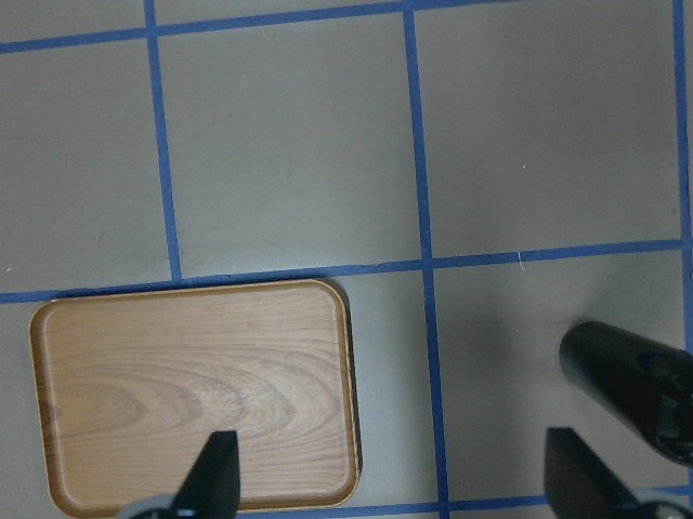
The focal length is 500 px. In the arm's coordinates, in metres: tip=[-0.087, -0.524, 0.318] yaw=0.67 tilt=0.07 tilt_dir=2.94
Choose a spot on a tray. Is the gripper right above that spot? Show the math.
Tray: pixel (143, 373)
Where the gripper would land: (377, 302)
Offset right in the image ≈ -0.231 m
Offset up in the image ≈ -0.070 m
Image right, in the arm's axes = (cos(yaw), sin(yaw)) = (cos(0.67), sin(0.67)) = (0.784, 0.621)
Image up, in the arm's axes = (-sin(yaw), cos(yaw)) = (-0.621, 0.784)
Move = offset right × image right + offset up × image up = -0.231 × (0.784, 0.621) + (-0.070) × (-0.621, 0.784) = (-0.138, -0.198) m
Target = tip + move = (-0.087, -0.524) + (-0.138, -0.198) = (-0.225, -0.722) m
Distance to move = √((-0.138)² + (-0.198)²) = 0.241 m
Lined up (within 0.02 m)? 0.241 ≥ 0.02, so no
